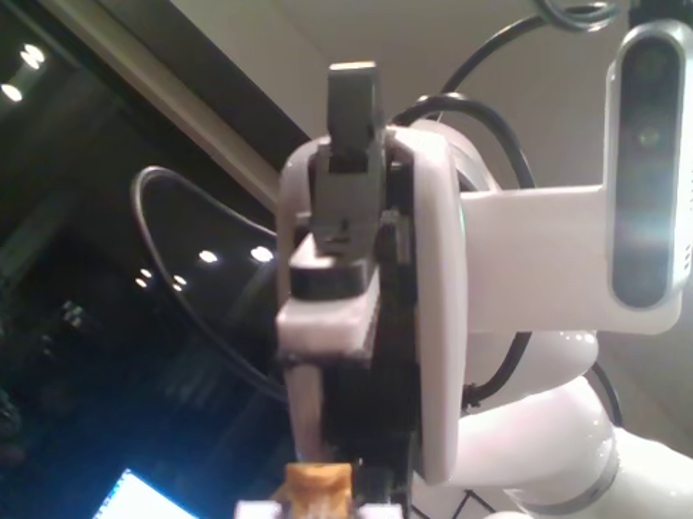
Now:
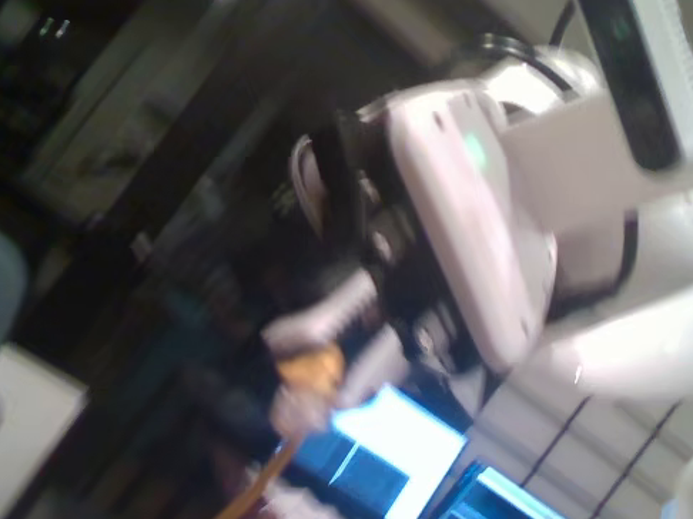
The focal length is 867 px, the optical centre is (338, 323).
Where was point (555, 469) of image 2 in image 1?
out of view
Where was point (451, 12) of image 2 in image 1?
[233, 131]
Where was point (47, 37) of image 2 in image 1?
out of view
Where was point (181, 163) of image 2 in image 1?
out of view
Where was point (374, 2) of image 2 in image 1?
[156, 119]
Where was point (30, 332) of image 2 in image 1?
out of view
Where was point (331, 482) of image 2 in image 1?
out of view
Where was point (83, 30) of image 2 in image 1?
out of view
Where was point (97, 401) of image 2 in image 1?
out of view
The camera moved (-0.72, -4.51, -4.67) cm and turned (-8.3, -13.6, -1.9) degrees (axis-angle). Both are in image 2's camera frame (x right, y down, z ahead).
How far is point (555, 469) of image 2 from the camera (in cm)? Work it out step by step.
Same point in image 1: out of view, so can't triangulate
Estimated depth: about 307.3 cm
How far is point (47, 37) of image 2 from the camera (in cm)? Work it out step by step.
Same point in image 1: out of view, so can't triangulate
Estimated depth: about 300.2 cm
